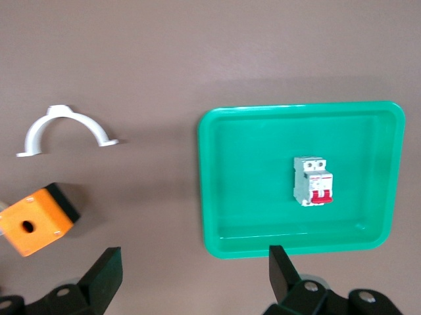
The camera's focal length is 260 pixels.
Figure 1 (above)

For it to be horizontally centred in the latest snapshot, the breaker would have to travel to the left.
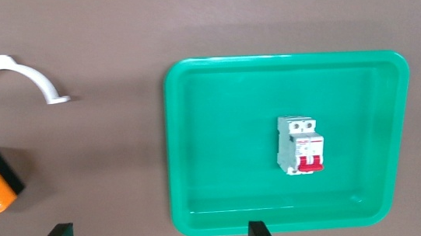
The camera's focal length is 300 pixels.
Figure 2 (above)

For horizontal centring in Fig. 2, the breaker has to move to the left.
